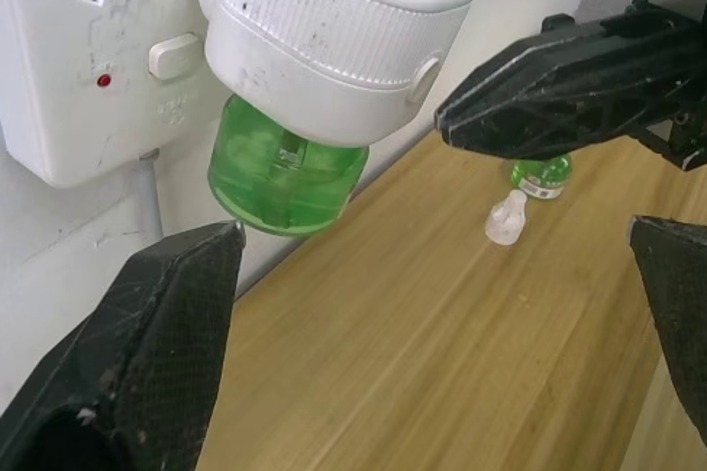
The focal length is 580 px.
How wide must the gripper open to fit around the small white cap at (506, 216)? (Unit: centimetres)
Approximately 2.5 cm
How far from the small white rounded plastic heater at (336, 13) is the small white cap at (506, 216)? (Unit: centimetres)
Approximately 32.0 cm
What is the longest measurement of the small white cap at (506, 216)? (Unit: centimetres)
Approximately 4.1 cm
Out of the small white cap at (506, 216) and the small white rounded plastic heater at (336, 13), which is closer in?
The small white rounded plastic heater
